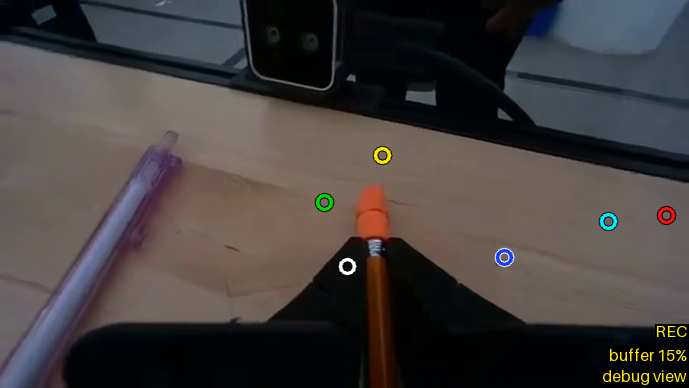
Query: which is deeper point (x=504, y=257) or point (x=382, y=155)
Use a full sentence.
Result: Checking point (x=504, y=257) against point (x=382, y=155), the farther from the camera turns out to be point (x=382, y=155).
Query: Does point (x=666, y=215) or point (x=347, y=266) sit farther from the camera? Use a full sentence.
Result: Between point (x=666, y=215) and point (x=347, y=266), the more distant from the lens is point (x=666, y=215).
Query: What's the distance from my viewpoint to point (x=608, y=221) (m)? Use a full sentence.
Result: Measured from the camera, point (x=608, y=221) is 0.109 meters away.
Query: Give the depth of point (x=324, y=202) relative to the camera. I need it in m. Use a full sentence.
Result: The distance from the camera to point (x=324, y=202) is 0.111 meters.
